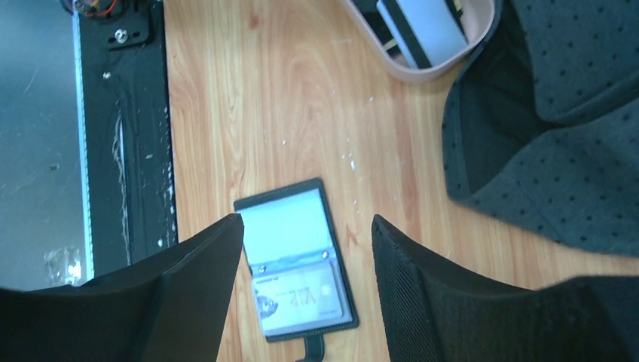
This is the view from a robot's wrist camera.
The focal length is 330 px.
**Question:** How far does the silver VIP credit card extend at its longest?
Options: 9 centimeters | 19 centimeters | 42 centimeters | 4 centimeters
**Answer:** 9 centimeters

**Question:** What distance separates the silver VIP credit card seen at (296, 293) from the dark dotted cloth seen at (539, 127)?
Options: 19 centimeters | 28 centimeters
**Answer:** 28 centimeters

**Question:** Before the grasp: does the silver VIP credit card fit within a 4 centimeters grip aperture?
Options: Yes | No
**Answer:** No

